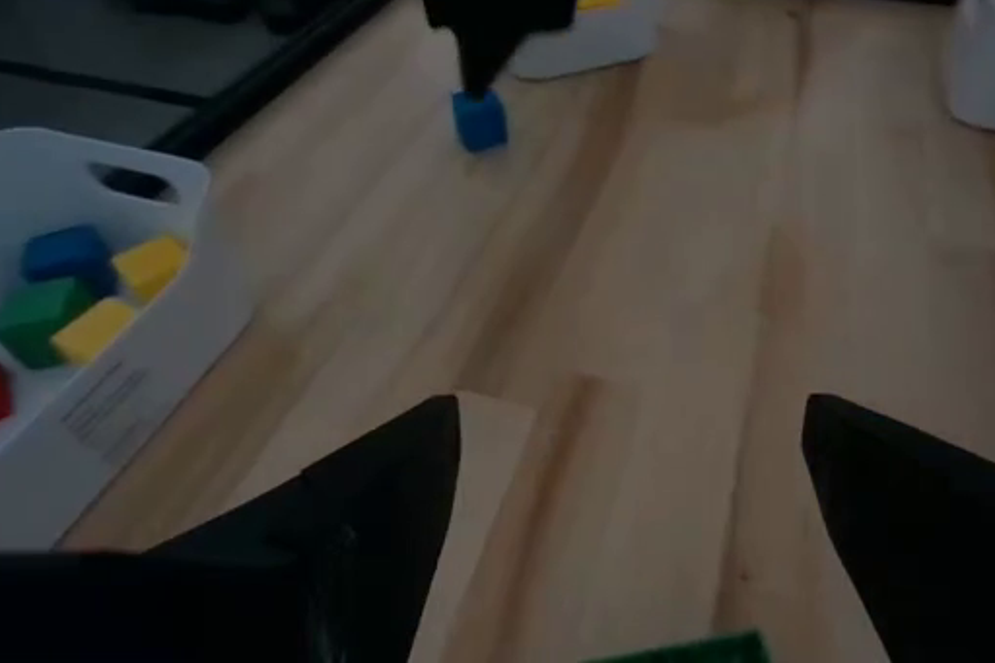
What's the left/right, up/down, in/out move that gets the jaws onto the blue cube at (475,125)? 8.3 cm left, then 3.4 cm up, then 34.3 cm forward
how far sideways is the green block at (43,306) from the tool tip 26.3 cm left
What forward advance puts the fingertips level with the green block at (43,306)? About 17.9 cm
